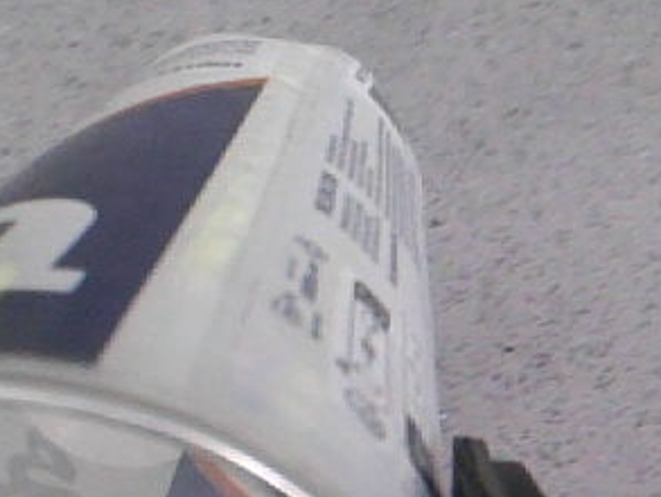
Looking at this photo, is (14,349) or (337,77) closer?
(14,349)

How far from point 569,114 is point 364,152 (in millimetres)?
256

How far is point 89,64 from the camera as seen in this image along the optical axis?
374 millimetres

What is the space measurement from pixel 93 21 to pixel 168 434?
1.027 ft

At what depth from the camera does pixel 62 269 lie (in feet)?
0.338

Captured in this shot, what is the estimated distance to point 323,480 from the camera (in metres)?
0.093

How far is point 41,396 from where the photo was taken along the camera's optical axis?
0.086 metres

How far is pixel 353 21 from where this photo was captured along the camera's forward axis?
395 millimetres

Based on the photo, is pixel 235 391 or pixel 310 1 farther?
pixel 310 1

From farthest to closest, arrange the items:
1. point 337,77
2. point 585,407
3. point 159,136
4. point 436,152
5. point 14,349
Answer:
point 436,152 > point 585,407 > point 337,77 > point 159,136 > point 14,349

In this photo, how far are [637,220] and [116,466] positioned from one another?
0.263 metres

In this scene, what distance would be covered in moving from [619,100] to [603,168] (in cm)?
2.9

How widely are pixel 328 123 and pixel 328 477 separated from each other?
0.071m

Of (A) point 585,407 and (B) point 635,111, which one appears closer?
(A) point 585,407

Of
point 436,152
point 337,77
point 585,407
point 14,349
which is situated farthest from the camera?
point 436,152

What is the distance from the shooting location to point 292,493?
89mm

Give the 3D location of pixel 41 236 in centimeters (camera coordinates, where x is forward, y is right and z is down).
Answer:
(11.1, -2.8, -0.1)

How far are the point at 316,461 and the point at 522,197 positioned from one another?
298 millimetres

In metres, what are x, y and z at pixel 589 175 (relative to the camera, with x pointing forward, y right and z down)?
(0.389, 0.092, -0.026)

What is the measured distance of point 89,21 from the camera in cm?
37.9

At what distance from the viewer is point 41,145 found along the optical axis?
36.2 cm

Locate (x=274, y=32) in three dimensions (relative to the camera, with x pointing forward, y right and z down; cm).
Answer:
(38.8, -1.9, -7.4)

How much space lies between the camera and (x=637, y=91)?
40.4cm
